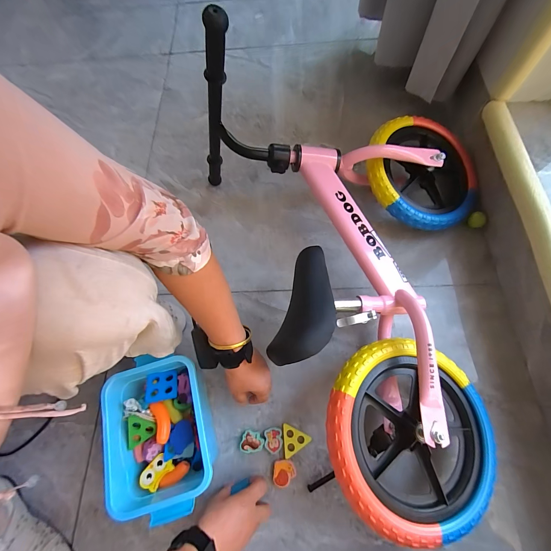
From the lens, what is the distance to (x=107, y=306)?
0.231m

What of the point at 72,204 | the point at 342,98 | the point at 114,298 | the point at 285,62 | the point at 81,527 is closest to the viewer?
the point at 72,204

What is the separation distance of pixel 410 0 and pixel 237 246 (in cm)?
73.3

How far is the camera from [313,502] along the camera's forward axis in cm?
44.1

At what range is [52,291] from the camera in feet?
0.683

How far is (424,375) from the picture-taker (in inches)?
14.62

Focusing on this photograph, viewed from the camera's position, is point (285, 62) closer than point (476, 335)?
No

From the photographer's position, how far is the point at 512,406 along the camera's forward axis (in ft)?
1.526

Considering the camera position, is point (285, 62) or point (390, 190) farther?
point (285, 62)

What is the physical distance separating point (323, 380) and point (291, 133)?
616mm

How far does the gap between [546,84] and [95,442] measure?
1075 mm

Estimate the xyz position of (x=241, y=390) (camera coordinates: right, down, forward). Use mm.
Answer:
(-52, 178, 432)

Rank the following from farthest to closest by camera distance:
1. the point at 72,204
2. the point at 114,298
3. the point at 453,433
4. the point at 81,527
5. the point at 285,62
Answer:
the point at 285,62, the point at 81,527, the point at 453,433, the point at 114,298, the point at 72,204

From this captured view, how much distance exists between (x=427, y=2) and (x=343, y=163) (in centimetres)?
48.1

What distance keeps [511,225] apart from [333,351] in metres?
0.417

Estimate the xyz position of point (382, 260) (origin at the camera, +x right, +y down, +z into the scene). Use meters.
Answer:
(0.187, -0.026, 0.475)

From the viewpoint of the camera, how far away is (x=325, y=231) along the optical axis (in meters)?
0.617

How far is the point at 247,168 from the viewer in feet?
2.306

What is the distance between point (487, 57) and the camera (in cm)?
54.5

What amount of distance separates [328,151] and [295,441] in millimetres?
532

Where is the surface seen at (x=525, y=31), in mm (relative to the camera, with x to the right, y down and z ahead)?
(425, -413, 456)

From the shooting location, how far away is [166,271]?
31.1 cm

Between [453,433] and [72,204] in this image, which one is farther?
[453,433]
